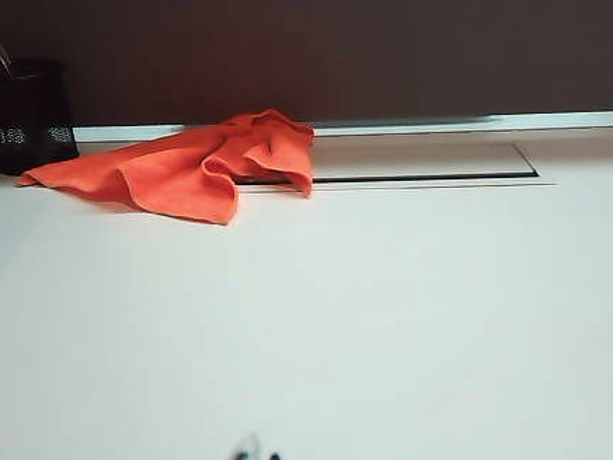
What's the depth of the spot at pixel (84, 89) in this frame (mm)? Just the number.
685
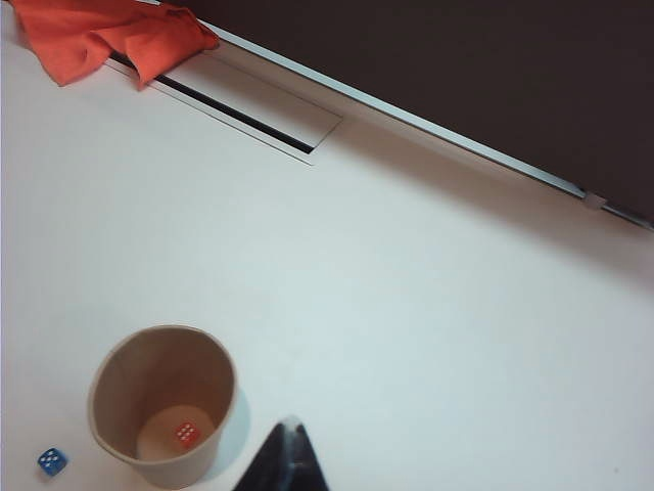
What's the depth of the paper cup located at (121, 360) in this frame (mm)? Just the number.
255
